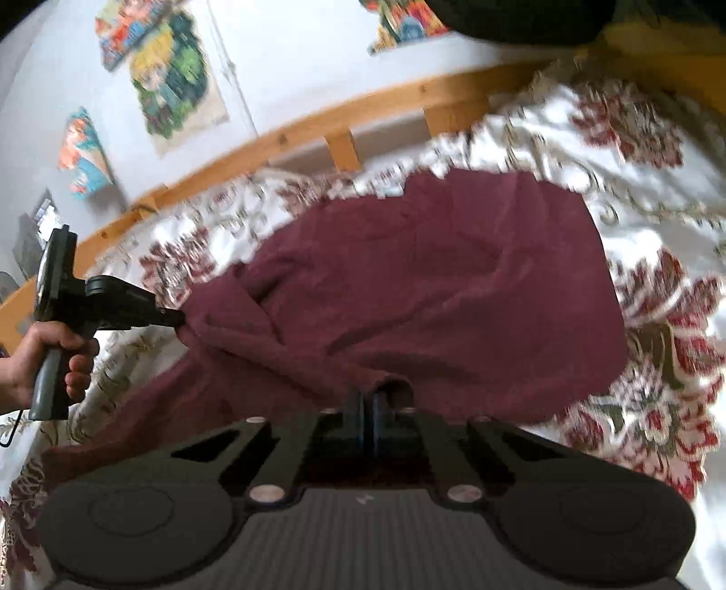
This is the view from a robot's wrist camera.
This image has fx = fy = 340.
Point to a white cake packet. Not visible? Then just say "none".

none

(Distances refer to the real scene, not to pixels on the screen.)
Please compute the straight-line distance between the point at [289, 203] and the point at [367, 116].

I'd say 21.9 cm.

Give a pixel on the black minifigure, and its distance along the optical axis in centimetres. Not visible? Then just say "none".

none

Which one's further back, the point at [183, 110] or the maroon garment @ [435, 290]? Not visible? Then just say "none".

The point at [183, 110] sits farther back.

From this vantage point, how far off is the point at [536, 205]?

Somewhere near 26.5 cm.

